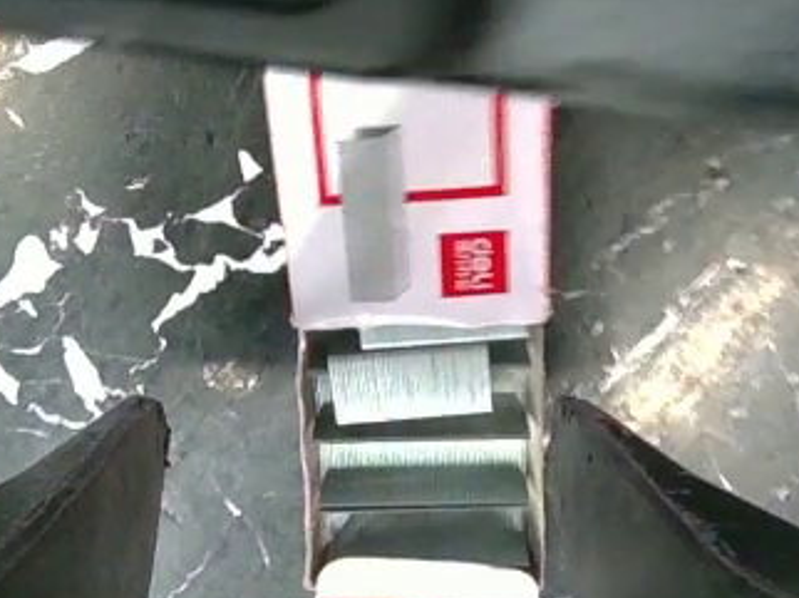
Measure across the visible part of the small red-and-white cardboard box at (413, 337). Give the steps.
Real span ≈ 3.8 cm
Edges: (301, 337), (542, 337)
Span in pixels = 542 - 301 = 241 px
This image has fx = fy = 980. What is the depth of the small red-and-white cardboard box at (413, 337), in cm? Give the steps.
Distance = focal length · real span / span in pixels = 980 · 3.8 / 241 = 15.5 cm
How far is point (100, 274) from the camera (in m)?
0.160
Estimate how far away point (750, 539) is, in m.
0.090
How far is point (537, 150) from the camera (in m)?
0.135
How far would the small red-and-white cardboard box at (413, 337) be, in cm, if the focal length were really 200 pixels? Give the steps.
Distance = focal length · real span / span in pixels = 200 · 3.8 / 241 = 3.2 cm
